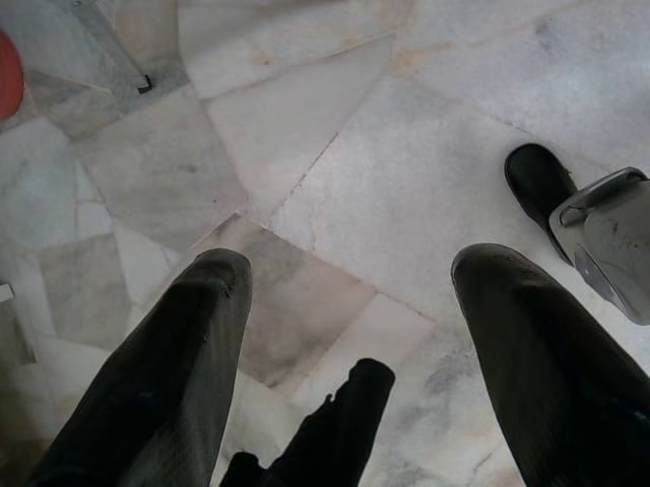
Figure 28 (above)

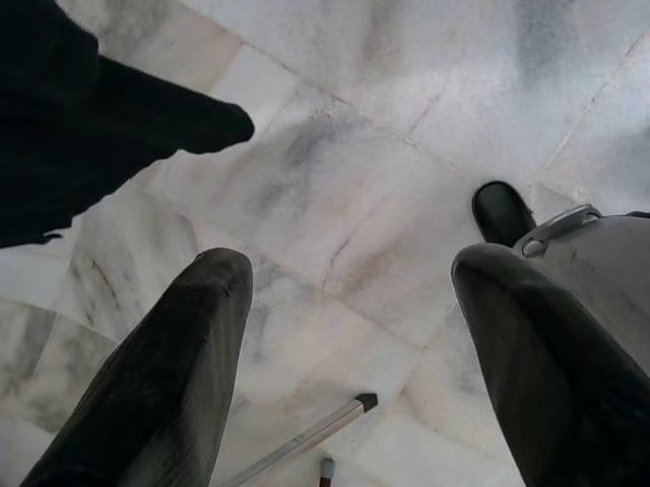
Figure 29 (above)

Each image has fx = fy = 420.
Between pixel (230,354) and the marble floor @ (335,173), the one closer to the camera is pixel (230,354).
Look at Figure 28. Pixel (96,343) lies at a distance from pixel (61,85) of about 0.544 m.
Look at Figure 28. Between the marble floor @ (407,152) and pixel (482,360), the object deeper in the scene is the marble floor @ (407,152).
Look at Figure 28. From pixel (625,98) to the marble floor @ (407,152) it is 0.299 m.
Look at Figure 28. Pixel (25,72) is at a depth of 0.827 m.
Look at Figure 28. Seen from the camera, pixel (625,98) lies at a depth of 0.561 m.
